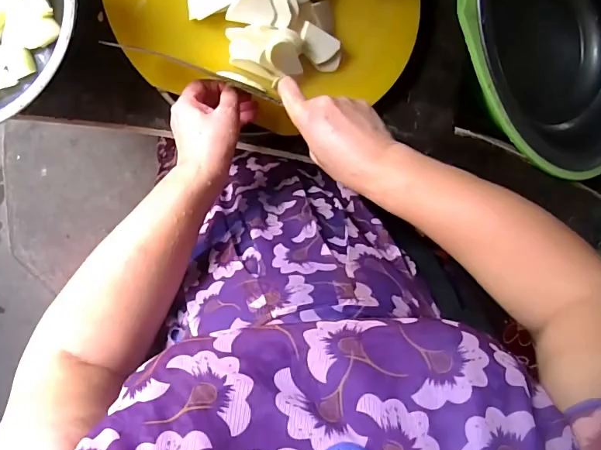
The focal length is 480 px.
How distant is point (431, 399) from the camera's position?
0.694ft

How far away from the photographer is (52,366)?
11.75 inches

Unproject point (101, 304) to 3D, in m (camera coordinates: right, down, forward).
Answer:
(-0.152, 0.060, 0.341)

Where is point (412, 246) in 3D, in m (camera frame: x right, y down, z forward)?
(0.110, 0.018, 0.458)

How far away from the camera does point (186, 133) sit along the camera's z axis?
43.1cm

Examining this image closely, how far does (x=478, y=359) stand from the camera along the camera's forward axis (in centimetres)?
22.5

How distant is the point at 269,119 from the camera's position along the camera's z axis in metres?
0.514

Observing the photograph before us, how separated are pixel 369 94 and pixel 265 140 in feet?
0.446

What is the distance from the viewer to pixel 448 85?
601 mm

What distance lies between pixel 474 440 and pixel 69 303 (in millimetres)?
302

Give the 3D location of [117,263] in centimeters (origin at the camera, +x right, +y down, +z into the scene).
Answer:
(-14.4, 2.9, 35.8)

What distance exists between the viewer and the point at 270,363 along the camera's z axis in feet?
0.757

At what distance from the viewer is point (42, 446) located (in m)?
0.206

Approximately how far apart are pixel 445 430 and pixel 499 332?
0.658 feet

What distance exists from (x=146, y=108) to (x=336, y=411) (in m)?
0.408

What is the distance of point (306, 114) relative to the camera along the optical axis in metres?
0.424
